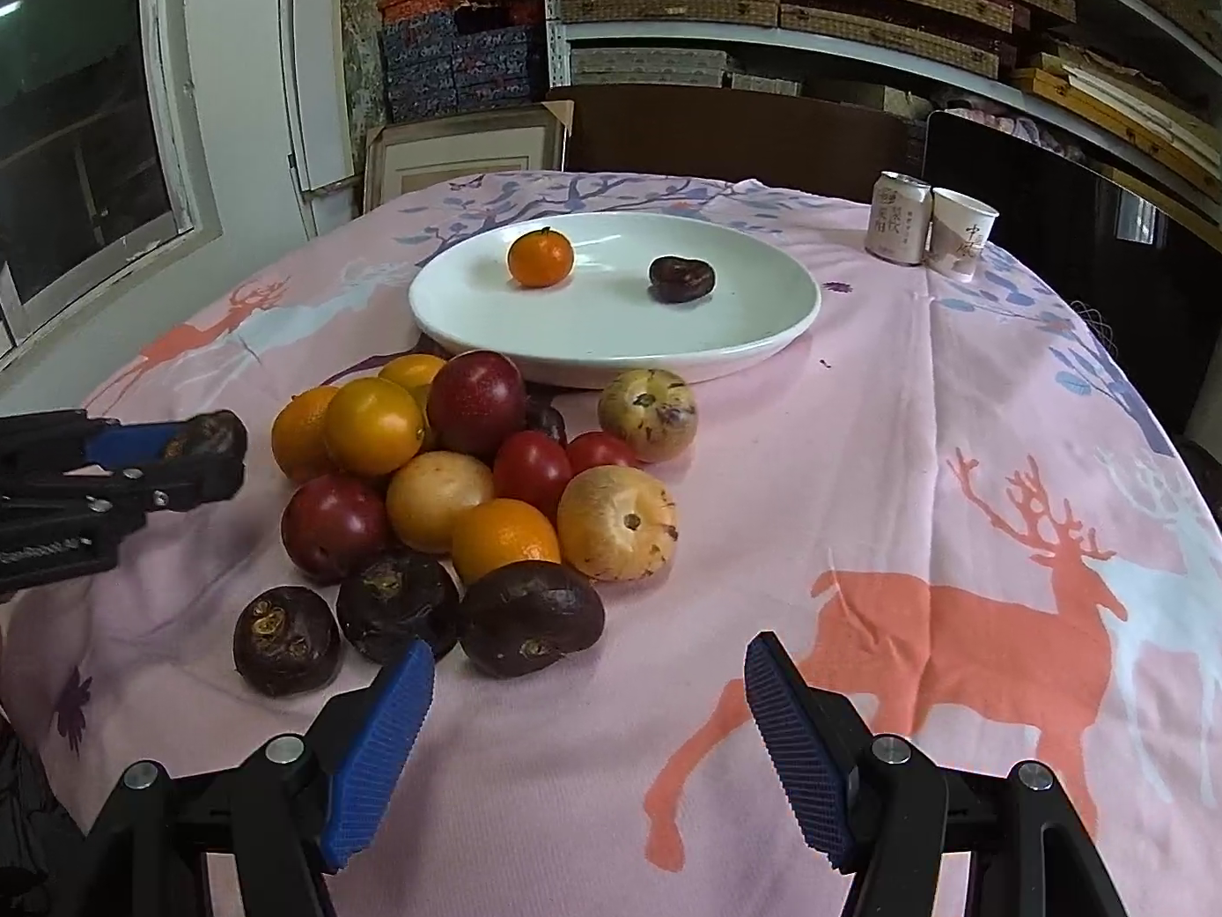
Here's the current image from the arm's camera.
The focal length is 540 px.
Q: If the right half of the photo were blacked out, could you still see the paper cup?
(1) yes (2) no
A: (2) no
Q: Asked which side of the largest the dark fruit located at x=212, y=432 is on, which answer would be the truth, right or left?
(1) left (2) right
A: (1) left
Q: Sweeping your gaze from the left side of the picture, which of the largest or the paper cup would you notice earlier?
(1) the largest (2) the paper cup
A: (1) the largest
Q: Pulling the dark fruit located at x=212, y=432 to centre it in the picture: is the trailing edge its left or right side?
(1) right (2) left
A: (2) left
